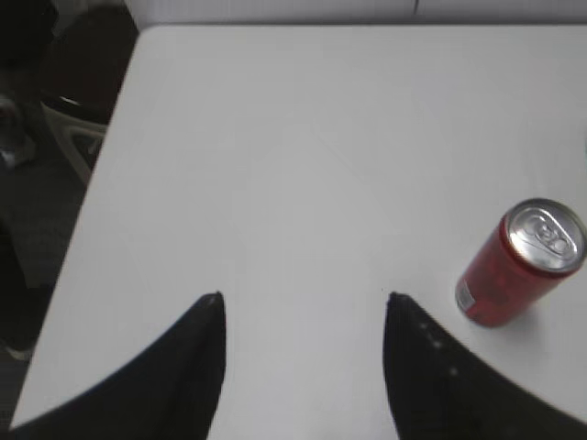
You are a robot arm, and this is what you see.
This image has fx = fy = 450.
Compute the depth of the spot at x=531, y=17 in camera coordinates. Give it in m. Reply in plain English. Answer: Looking through the camera, the spot at x=531, y=17 is about 0.594 m away.
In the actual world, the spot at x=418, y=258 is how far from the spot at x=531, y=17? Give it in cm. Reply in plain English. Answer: The 3D distance between the spot at x=418, y=258 and the spot at x=531, y=17 comes to 38.5 cm.
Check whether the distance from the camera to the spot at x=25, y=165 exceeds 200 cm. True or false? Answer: false
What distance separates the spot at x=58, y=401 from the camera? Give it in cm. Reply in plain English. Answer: The depth of the spot at x=58, y=401 is 39.5 cm.
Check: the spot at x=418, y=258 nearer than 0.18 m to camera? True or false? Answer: false
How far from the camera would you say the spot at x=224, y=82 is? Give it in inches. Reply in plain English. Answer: The distance from the camera to the spot at x=224, y=82 is 22.2 in.
